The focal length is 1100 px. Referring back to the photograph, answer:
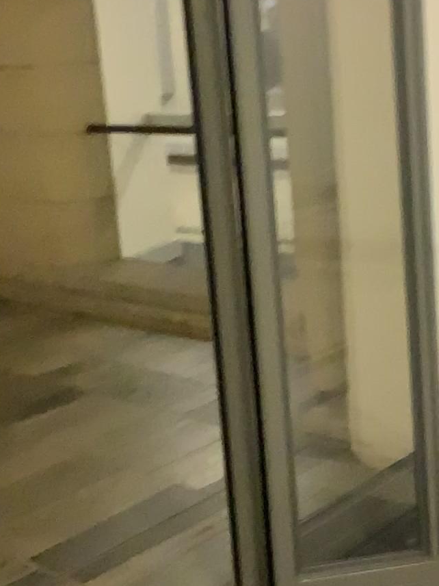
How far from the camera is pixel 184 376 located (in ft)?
15.5

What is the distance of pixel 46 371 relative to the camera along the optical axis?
5025 mm

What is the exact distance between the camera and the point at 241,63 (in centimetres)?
246

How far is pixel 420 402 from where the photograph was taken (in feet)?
8.95

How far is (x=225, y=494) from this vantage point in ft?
9.33

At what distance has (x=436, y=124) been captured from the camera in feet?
9.01

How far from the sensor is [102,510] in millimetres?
3564

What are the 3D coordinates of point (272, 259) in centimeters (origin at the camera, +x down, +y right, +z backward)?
(-8, 13, -260)

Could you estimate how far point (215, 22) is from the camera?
8.17 ft

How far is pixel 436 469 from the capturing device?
282cm
